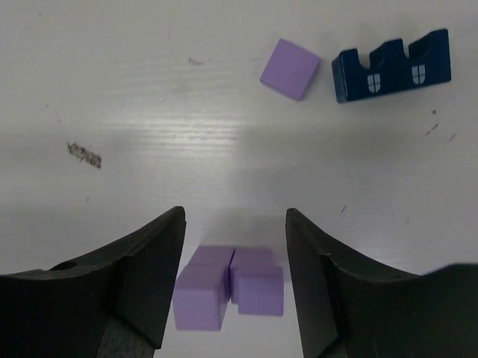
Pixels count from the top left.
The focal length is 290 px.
With left and right reversed by mistake, which of the light-purple block at (291, 67) or the dark blue notched block at (393, 72) would be picked as 'the one on the right'? The light-purple block.
Reading the objects left to right like words in a sentence, does the light-purple block at (291, 67) come before or after the dark blue notched block at (393, 72)? Before.
